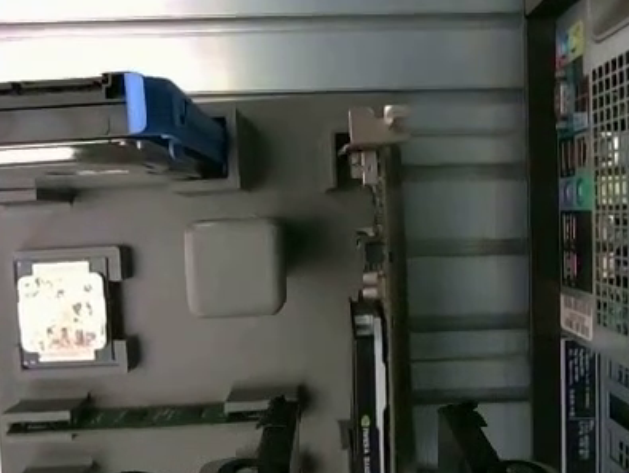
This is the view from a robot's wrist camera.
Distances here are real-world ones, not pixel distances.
- Point [481, 308] and point [123, 303]: distance? Use a full sentence.
- The vector from point [481, 308] to point [123, 303] has a length of 18.8 cm.
- I want to know how far point [172, 91] is from point [220, 284]. Tell me briefly.
- Straight-line distance, point [172, 91] to point [220, 284]: 5.7 cm.
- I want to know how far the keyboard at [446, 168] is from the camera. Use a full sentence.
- I don't see a keyboard.
- Give a pixel on a thin dark strip, and its distance along the optical axis in cm.
- [367, 394], 25.3 cm
